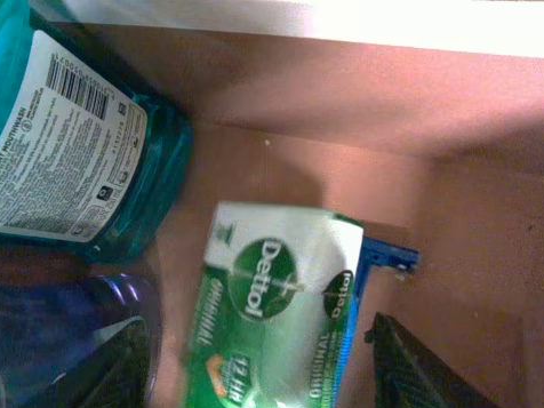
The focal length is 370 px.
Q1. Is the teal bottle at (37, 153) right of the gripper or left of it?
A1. Left.

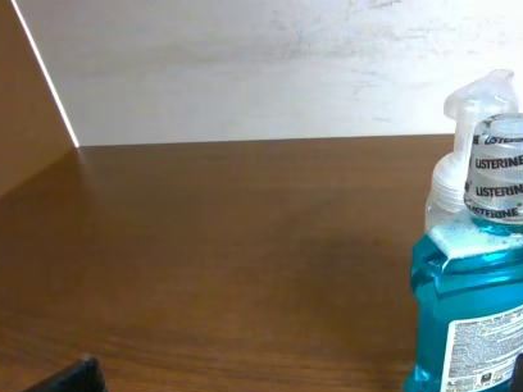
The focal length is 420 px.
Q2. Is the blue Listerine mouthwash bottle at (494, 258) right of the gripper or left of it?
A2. Right.

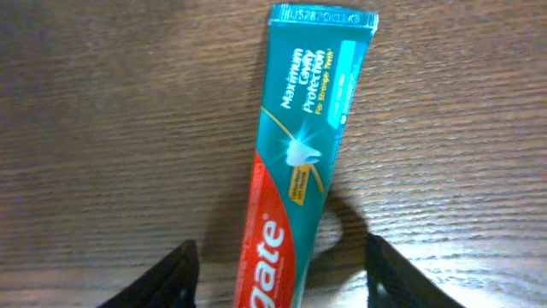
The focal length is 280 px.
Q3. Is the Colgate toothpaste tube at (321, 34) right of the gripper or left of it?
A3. Right.

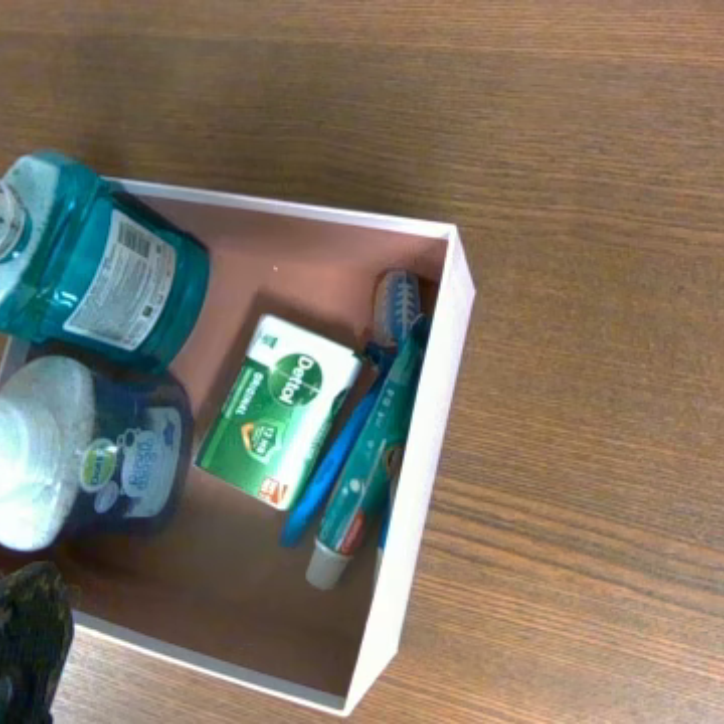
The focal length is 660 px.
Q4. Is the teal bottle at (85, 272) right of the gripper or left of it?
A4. Left.

